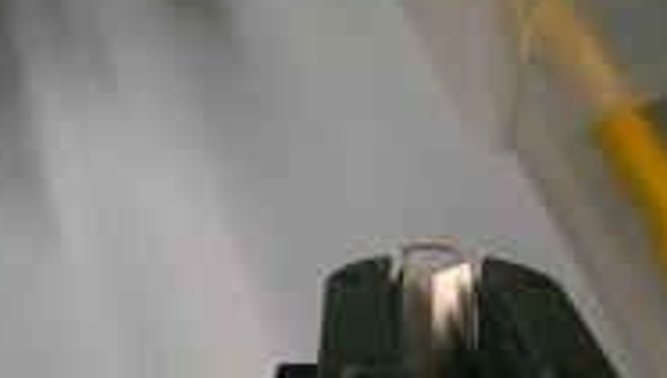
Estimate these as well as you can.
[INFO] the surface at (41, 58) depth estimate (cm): 33
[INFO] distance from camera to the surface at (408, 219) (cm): 27
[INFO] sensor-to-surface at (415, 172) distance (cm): 28
